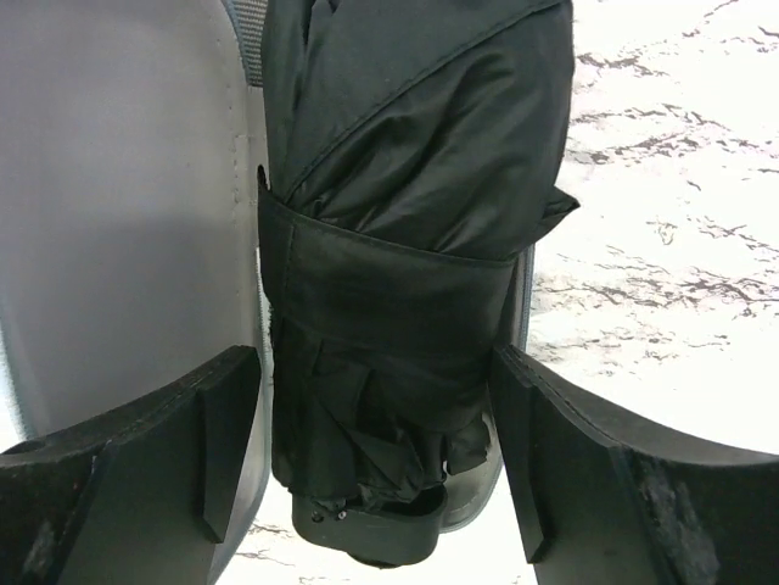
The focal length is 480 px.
1. Is the umbrella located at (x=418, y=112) inside 10 centimeters of the manipulator's finger tips?
Options: Yes | No
Yes
